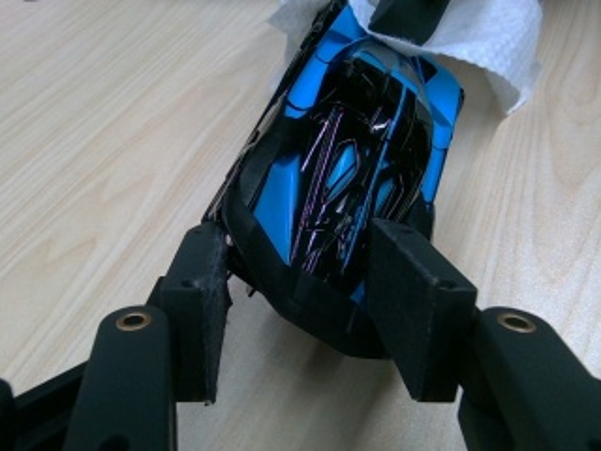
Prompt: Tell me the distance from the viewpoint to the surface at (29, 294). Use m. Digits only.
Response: 0.160

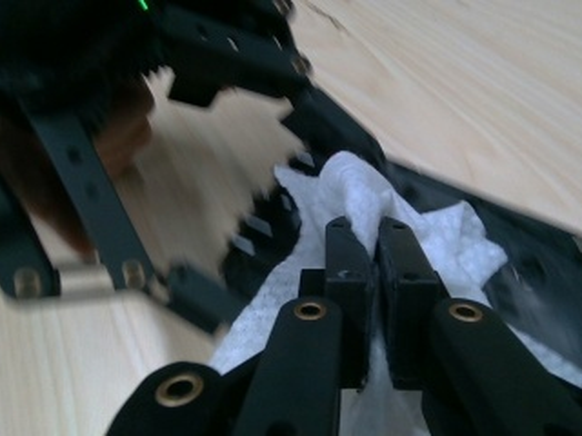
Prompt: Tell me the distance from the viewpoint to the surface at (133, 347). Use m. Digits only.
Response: 0.150

